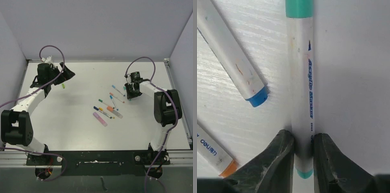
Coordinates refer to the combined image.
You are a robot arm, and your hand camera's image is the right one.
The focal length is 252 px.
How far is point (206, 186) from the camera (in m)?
0.032
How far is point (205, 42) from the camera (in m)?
0.129
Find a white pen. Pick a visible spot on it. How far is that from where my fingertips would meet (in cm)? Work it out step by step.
Where the fingertips would meet: at (304, 137), depth: about 14.9 cm
White pen: at (300, 76), depth: about 12.4 cm
Ahead = object depth - fingertip depth = 12.4 - 14.9 = -2.5 cm
Right of the fingertips: about -0.1 cm
Down from the fingertips: about -3.3 cm
Distance = sqrt(ahead^2 + right^2 + down^2) = sqrt((-2.5)^2 + (-0.1)^2 + (-3.3)^2) = 4.1 cm
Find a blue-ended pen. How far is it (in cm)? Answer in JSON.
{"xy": [208, 25], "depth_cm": 11.9}
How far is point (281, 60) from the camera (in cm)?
13.3
